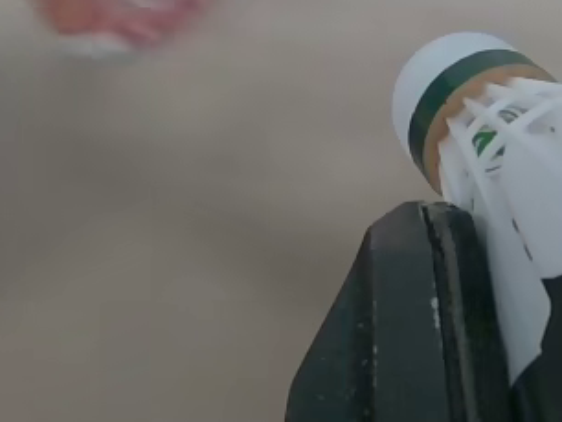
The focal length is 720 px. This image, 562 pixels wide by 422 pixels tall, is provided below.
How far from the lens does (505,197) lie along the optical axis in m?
0.083

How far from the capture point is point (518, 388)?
6.1 cm

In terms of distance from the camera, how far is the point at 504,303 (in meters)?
0.068

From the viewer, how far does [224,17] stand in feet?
0.839

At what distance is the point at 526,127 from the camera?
3.55 inches

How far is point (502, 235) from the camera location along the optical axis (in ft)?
0.255

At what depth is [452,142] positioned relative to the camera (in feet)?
0.326

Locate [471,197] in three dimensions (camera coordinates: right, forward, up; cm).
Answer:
(2.4, 9.0, 0.2)

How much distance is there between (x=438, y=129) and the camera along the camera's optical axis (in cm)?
10.3

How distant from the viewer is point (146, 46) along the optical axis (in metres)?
0.260

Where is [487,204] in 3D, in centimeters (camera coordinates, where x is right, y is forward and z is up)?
(2.5, 8.4, 0.1)
